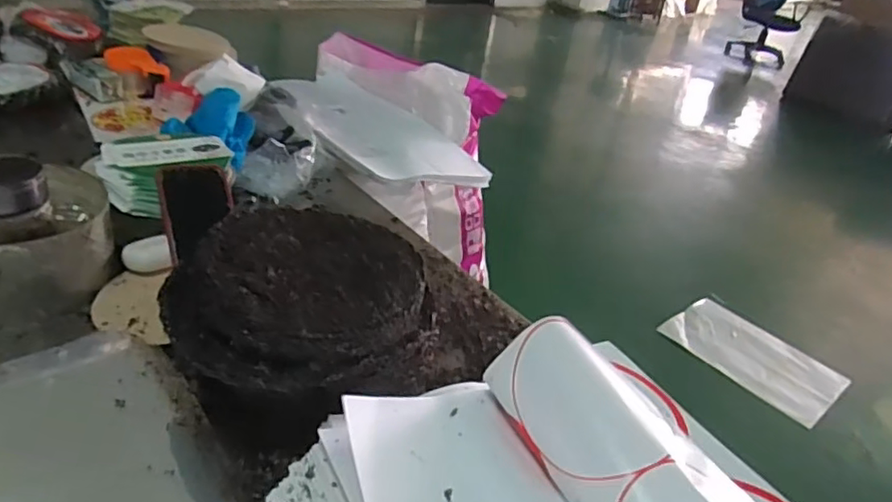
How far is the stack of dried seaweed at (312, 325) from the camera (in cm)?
59.6
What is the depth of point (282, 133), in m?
1.019
